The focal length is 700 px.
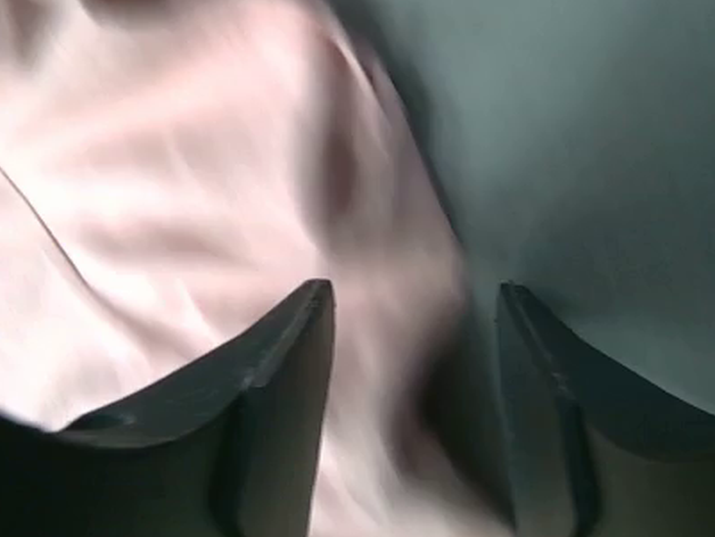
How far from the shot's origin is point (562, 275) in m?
0.142

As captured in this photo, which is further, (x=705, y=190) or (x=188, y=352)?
(x=188, y=352)

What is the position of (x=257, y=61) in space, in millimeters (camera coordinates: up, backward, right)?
(45, -151, -21)

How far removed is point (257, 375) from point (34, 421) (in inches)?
9.99

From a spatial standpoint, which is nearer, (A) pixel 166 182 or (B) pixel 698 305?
(B) pixel 698 305

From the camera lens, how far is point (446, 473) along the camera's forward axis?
0.172m

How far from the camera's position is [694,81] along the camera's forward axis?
0.113m

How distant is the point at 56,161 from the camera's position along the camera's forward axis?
209 mm

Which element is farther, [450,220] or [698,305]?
[450,220]

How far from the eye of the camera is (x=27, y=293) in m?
0.279

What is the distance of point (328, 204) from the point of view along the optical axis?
152 mm

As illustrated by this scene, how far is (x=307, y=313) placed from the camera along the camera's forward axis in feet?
0.409

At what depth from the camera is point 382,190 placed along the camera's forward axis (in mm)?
150

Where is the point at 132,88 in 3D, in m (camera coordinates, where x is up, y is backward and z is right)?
(0.045, -0.177, -0.056)

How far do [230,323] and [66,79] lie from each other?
0.078 metres

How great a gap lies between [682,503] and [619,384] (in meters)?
0.040

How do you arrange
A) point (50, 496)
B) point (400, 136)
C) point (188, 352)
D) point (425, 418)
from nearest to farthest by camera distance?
point (50, 496), point (400, 136), point (425, 418), point (188, 352)

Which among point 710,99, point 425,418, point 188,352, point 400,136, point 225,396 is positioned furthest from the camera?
point 188,352

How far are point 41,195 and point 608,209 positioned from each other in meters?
0.170

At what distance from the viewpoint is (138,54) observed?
0.169 meters

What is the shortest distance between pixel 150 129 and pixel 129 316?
6.6 cm

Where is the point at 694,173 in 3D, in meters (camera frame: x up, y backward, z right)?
(0.017, -0.119, 0.060)

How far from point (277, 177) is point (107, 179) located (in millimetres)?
65
